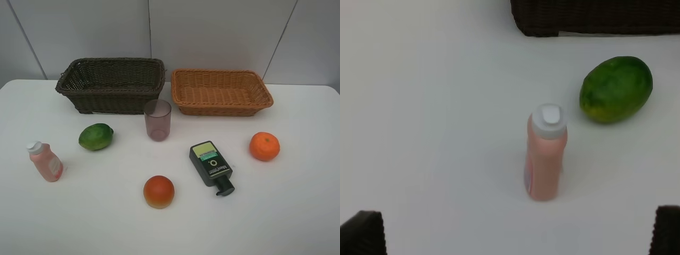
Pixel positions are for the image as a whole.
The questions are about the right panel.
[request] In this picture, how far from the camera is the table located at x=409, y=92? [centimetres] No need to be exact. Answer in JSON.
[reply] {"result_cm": 48}
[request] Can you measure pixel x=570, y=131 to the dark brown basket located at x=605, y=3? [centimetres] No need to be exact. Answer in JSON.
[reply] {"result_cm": 16}
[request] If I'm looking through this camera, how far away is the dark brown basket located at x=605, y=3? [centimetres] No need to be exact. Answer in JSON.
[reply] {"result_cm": 49}
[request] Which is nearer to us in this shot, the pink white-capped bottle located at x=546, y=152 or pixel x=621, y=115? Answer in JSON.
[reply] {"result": "pink white-capped bottle located at x=546, y=152"}
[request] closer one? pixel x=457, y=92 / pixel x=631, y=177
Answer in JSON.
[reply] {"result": "pixel x=631, y=177"}
